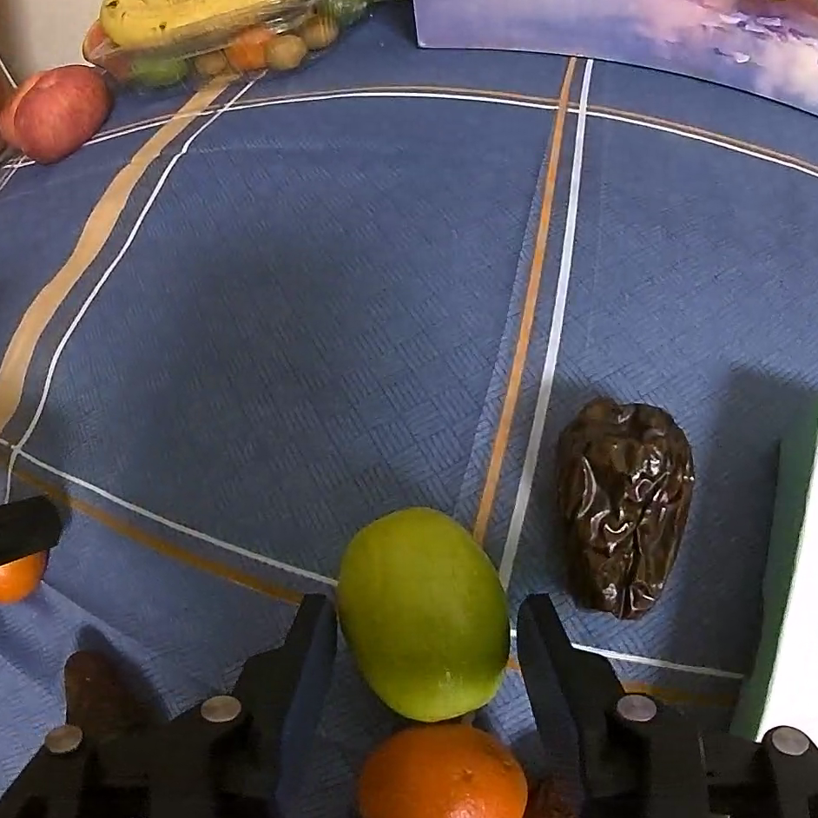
The green fruit seen at (x=421, y=602) stays put; if you carried the wrinkled dark brown date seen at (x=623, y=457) there, would you move it right or left across the image? -> Left.
Considering the gripper fingers open to 8.3 centimeters, is the green fruit seen at (x=421, y=602) too wide to fit between them? -> No.
From what you can see on screen, is the wrinkled dark brown date up or down from the green fruit seen at (x=421, y=602)? -> Up.
